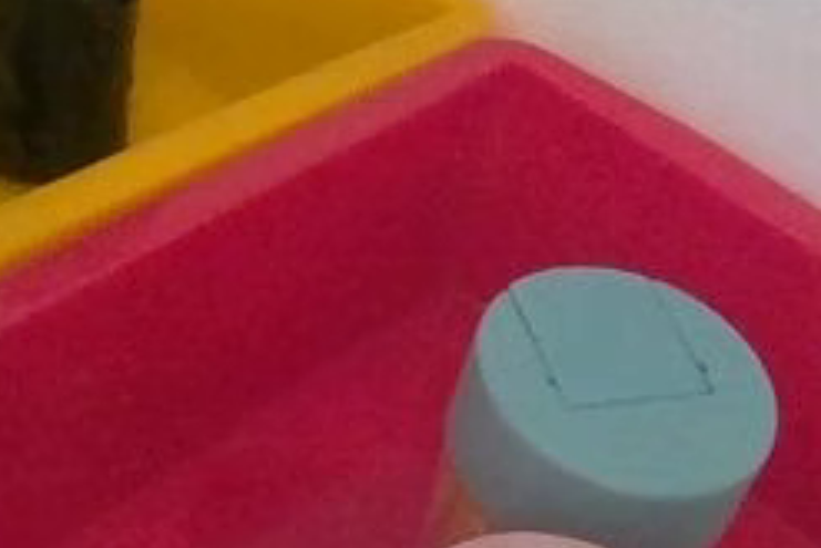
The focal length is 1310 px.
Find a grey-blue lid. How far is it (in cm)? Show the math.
Location: (613, 423)
Edges: (465, 371), (765, 457)
Size in pixels = √((765 − 465)² + (457 − 371)²) = 312 px
Actual size ≈ 4.7 cm
Depth = focal length × actual size / size in pixels = 1310 × 4.7 / 312 = 19.7 cm
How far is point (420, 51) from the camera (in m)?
0.285
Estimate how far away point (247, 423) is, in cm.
28.0
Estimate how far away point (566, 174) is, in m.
0.289
